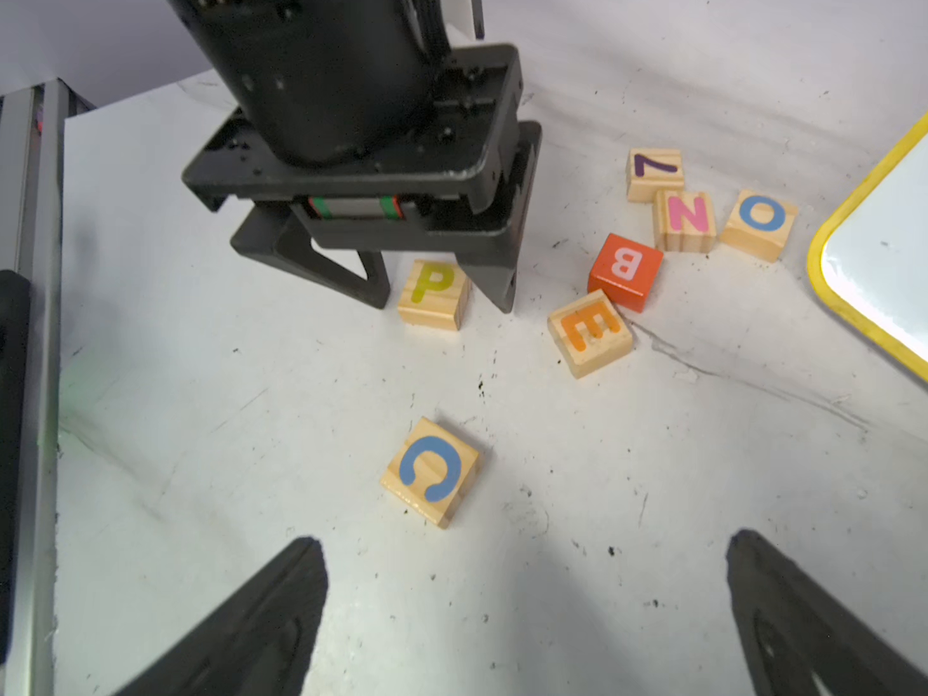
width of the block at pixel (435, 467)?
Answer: Roughly 3.1 centimeters
